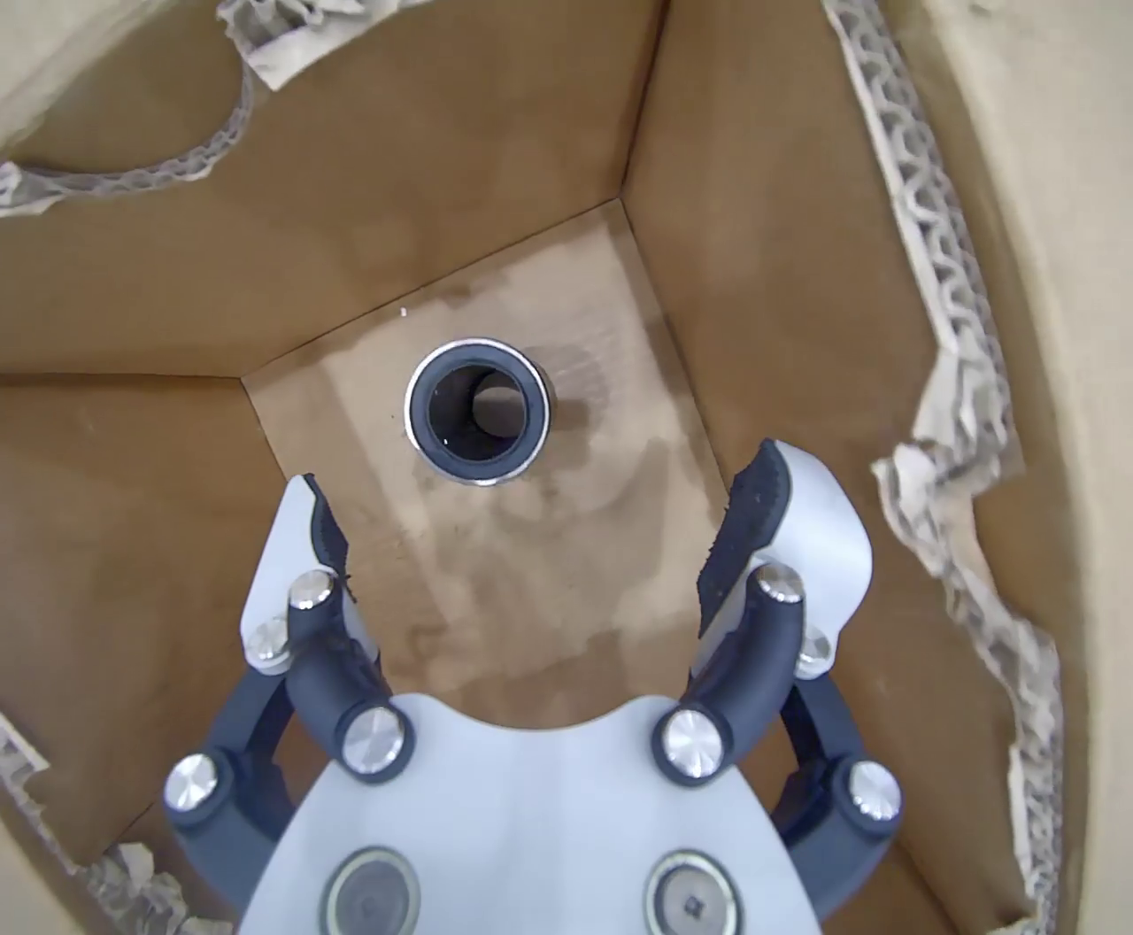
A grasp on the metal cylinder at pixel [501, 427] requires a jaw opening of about 51 mm.
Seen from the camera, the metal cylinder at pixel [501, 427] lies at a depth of 216 mm.
